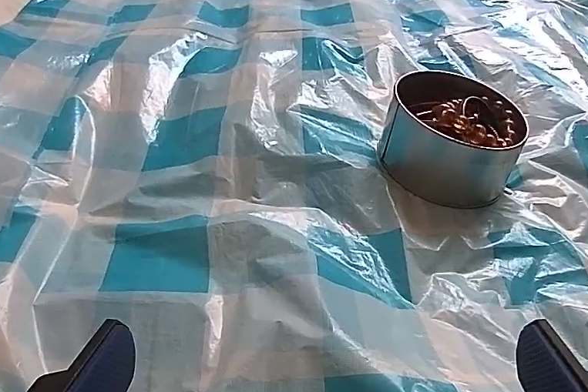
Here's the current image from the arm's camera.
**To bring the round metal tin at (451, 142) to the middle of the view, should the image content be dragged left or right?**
left

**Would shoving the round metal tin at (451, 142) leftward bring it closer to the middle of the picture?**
yes

